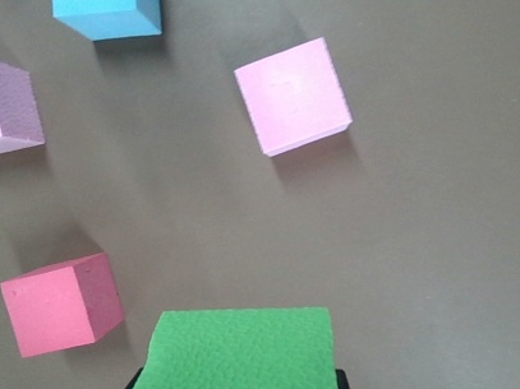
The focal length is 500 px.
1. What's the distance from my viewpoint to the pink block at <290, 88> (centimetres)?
33.1
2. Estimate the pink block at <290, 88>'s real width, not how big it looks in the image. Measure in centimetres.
6.2
